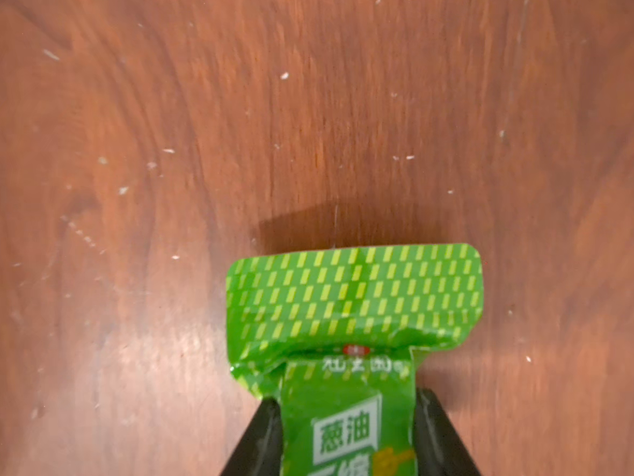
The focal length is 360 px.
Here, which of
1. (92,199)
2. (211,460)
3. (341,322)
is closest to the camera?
(341,322)

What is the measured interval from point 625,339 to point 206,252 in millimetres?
135

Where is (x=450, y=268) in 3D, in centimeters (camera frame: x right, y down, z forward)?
(3.3, 0.7, 8.5)

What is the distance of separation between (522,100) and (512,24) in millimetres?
19

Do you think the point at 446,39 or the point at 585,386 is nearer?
the point at 446,39

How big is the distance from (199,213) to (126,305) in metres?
0.035

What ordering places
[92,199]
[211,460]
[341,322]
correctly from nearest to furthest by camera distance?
[341,322]
[92,199]
[211,460]

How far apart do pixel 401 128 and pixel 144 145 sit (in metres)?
0.071

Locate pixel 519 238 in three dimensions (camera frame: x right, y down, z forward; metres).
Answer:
(0.062, 0.000, 0.104)

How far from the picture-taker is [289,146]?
101 millimetres

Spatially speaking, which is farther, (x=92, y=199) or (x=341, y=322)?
(x=92, y=199)

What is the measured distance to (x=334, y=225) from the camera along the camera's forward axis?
0.348ft

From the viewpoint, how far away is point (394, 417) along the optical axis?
0.260 ft

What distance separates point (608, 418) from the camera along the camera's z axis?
118mm

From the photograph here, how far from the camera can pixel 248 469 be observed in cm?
6.4

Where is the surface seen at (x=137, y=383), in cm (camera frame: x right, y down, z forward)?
(-5.5, 4.2, 12.2)

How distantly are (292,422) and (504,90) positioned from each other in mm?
94

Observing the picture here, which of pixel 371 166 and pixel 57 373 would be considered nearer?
pixel 371 166

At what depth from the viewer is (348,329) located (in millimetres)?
82

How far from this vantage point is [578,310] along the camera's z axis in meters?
0.109

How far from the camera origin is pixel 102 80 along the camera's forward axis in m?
0.100

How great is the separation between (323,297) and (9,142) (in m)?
0.095

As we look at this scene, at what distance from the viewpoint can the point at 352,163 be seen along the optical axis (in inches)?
3.99
